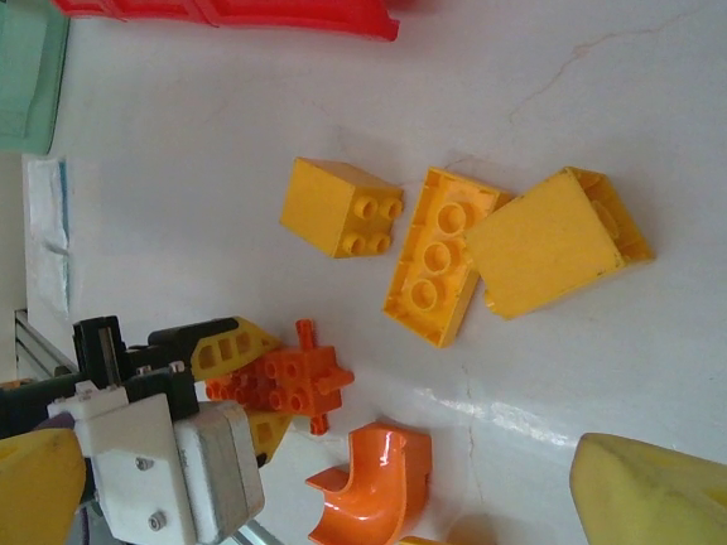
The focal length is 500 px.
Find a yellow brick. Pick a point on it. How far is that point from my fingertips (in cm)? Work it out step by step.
Where the fingertips would meet: pixel (327, 454), depth ≈ 9.4 cm
Yellow brick: pixel (433, 283), depth ≈ 19.4 cm
Forward = object depth - fingertip depth = 19.4 - 9.4 = 10.0 cm
Right of the fingertips ≈ 4.3 cm
Down from the fingertips ≈ -3.1 cm
Total distance = sqrt(forward^2 + right^2 + down^2) = sqrt(10.0^2 + 4.3^2 + (-3.1)^2) = 11.3 cm
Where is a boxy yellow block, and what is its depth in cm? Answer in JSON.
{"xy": [568, 234], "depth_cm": 13.7}
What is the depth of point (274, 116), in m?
0.273
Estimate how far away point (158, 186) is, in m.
0.378
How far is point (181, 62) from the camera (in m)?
0.340
